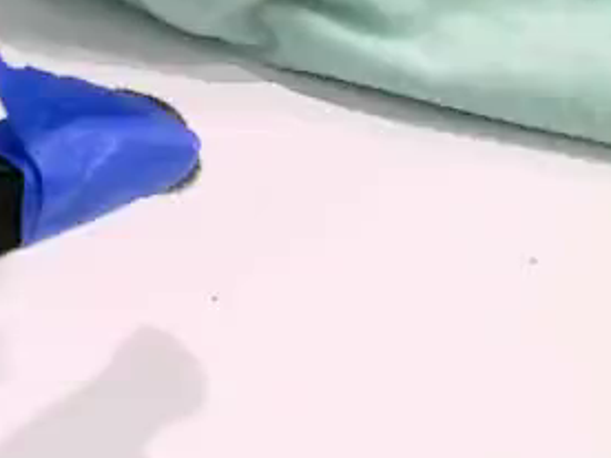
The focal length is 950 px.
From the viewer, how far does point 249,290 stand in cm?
16.6

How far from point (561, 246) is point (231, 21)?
89 mm

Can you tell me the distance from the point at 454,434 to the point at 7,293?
8.0 cm

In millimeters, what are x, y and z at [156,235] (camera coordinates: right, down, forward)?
(-28, 1, 177)

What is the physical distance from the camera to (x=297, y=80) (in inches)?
8.17

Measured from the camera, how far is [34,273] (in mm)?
171

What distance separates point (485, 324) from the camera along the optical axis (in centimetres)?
16.0

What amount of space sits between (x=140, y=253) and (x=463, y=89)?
0.073 m

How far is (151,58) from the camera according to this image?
0.707ft

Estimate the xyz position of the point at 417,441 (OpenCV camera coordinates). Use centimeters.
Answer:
(1.6, 3.4, 14.6)

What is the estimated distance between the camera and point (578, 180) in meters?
0.183

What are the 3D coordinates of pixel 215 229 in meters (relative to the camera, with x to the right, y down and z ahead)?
(-0.017, 0.000, 0.178)

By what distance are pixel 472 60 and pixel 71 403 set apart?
0.104 metres

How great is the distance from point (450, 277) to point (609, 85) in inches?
2.12

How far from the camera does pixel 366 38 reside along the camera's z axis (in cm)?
19.7

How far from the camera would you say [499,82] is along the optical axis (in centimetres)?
18.7

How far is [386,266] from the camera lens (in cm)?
17.0
